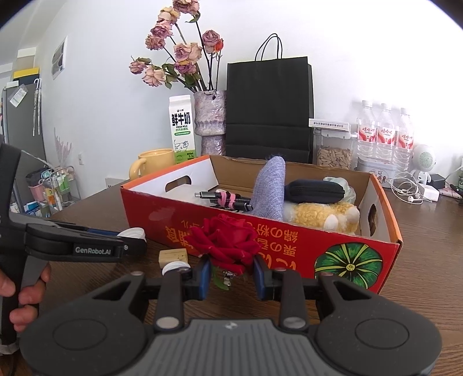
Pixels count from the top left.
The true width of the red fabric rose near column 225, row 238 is 5 centimetres.
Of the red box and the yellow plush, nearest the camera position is the red box.
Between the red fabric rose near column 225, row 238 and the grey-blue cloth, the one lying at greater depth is the grey-blue cloth.
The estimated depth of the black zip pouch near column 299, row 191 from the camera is 23 centimetres.
